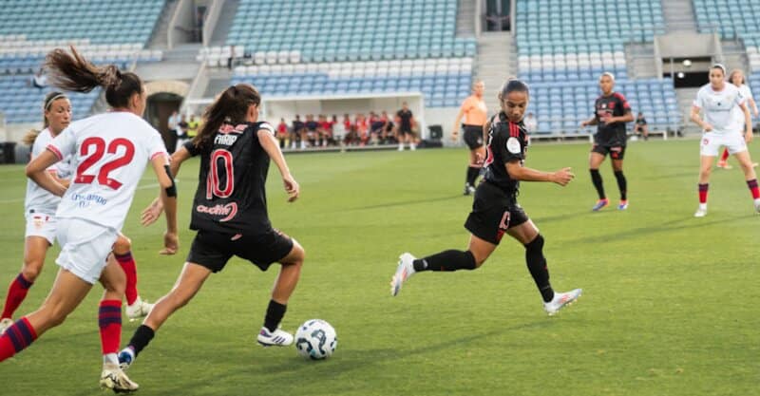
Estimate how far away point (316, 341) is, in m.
6.26
